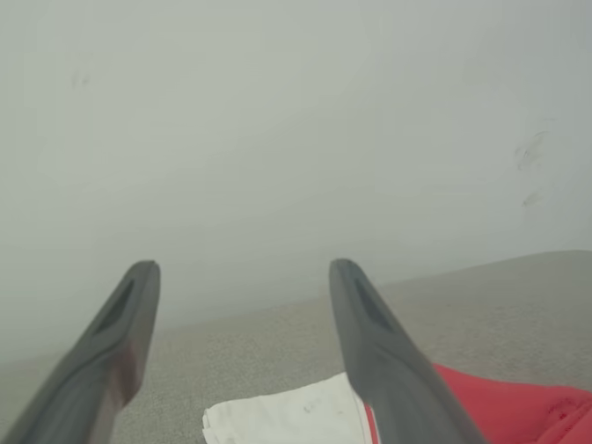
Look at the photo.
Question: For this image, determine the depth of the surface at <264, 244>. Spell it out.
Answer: sixty-five centimetres

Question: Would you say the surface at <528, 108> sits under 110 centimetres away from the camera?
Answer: yes

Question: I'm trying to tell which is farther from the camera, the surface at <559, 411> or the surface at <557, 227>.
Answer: the surface at <557, 227>

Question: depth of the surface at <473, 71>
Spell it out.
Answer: seventy-two centimetres

